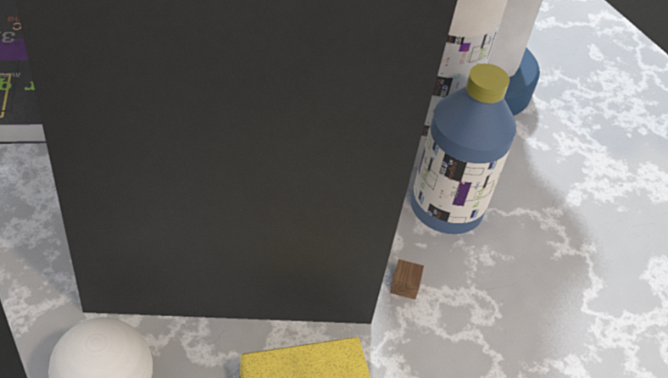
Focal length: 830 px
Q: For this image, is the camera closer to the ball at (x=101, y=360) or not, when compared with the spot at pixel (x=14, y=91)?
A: Yes.
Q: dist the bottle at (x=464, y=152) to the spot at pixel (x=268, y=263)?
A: Roughly 17.5 centimetres.
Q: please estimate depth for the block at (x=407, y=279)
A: Roughly 64.4 centimetres.
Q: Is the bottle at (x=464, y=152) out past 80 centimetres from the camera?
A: No.
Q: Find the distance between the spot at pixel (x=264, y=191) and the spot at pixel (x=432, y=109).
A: Roughly 23.1 centimetres.
